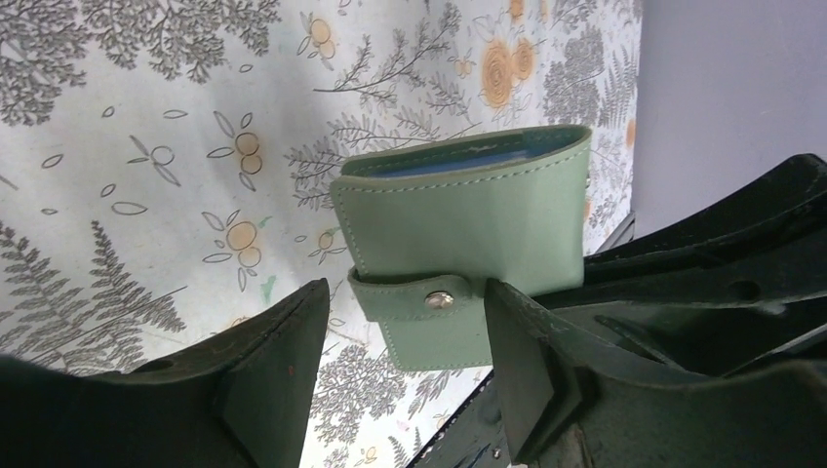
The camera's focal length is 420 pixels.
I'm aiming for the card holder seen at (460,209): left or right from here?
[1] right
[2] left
[1] right

